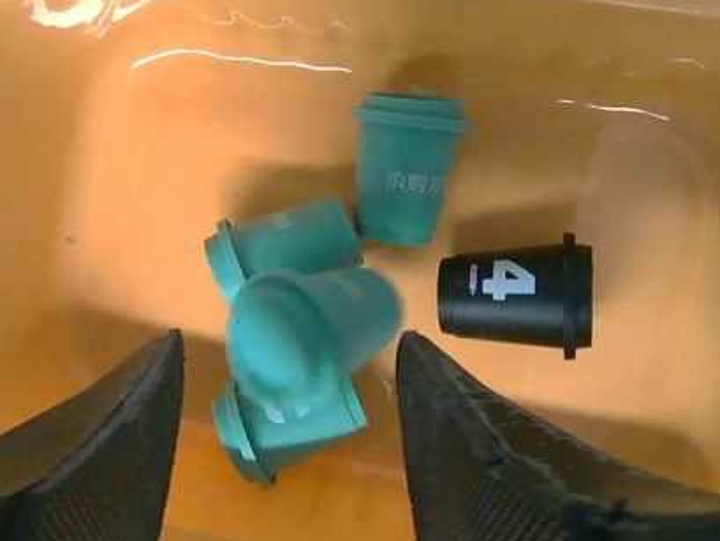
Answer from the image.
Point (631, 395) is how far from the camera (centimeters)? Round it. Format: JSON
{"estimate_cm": 23}

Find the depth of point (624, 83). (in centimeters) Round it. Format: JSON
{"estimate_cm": 21}

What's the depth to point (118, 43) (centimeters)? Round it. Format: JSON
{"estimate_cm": 22}

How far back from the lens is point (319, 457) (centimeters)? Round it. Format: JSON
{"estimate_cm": 24}

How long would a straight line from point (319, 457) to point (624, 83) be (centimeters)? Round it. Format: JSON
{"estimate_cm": 15}

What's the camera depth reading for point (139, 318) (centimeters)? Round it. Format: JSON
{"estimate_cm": 24}

